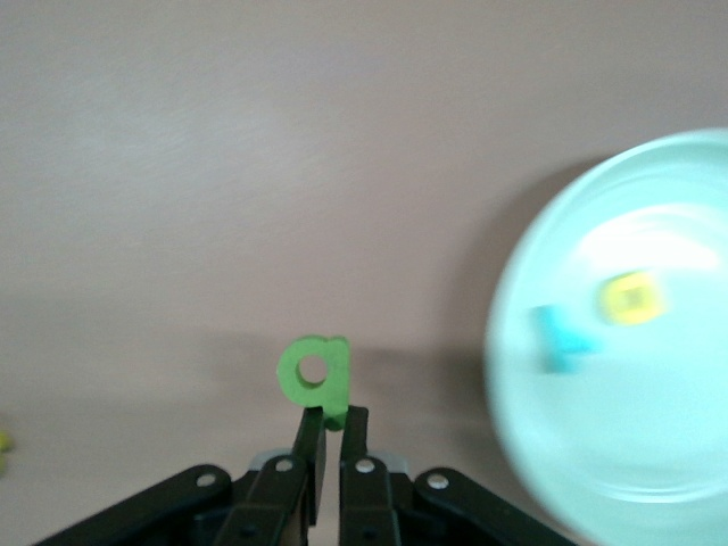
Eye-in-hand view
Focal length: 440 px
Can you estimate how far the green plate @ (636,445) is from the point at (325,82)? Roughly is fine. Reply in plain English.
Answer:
The point at (325,82) and the green plate @ (636,445) are 24 cm apart.
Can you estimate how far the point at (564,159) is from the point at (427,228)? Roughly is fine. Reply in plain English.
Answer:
The point at (427,228) and the point at (564,159) are 8 cm apart.
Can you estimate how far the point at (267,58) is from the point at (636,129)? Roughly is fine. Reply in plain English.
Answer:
The point at (636,129) and the point at (267,58) are 19 cm apart.
